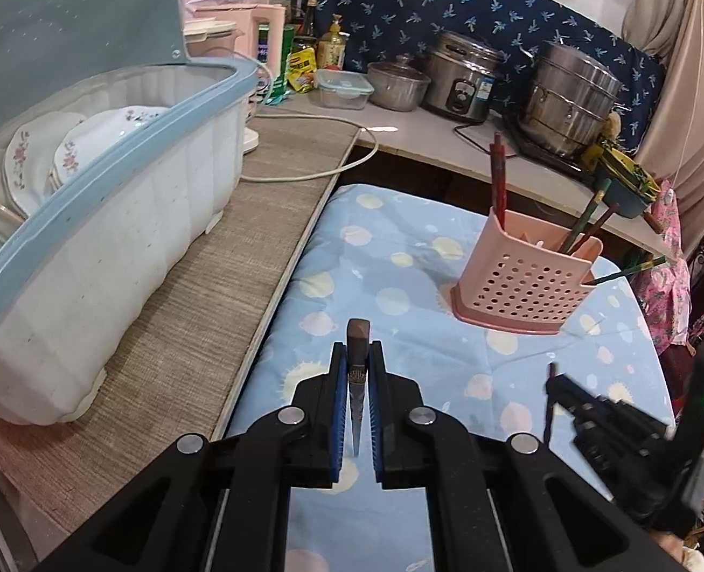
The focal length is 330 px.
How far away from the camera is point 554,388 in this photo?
0.227 meters

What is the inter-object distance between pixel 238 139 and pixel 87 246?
0.201m

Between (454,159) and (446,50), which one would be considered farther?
(446,50)

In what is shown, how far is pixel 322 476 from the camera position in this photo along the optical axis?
0.233 ft

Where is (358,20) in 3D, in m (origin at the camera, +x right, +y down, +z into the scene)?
(0.020, -0.957, 0.918)

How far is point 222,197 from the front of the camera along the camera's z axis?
1.049 ft

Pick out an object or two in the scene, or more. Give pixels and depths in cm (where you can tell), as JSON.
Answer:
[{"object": "cable", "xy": [303, 178]}, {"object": "dark brown chopstick", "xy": [357, 341], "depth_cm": 11.5}, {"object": "blue-rimmed dish drainer", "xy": [87, 260], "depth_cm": 15.6}, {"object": "raised counter", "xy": [184, 347], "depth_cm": 27.0}, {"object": "rice cooker", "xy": [464, 77], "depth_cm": 76.2}, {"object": "pink perforated utensil holder", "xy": [523, 277], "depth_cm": 35.5}]

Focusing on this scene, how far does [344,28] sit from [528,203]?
91.1 cm

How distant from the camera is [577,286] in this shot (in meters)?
0.357

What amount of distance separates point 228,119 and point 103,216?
153 mm

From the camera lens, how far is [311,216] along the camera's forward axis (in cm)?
42.0

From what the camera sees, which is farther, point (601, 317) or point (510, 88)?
point (510, 88)

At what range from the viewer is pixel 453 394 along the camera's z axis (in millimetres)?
353

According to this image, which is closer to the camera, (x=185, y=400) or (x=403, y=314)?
(x=185, y=400)

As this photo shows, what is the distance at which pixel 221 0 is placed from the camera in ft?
1.688

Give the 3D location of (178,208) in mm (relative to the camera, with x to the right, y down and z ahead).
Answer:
(-145, -62, 243)

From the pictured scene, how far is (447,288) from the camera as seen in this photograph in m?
0.463

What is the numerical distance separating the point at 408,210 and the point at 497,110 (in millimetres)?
875
